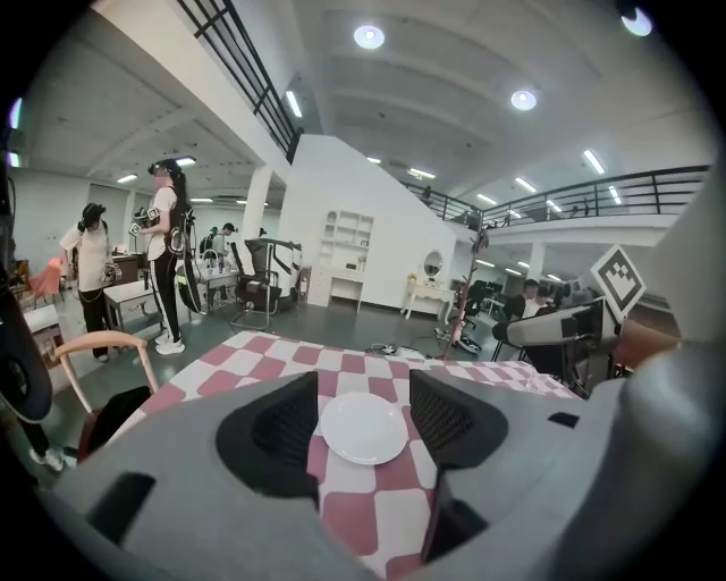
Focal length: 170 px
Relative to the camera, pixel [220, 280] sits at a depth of 2.0 meters.
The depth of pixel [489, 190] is 5.9 meters.
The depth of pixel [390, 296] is 3.8 meters.
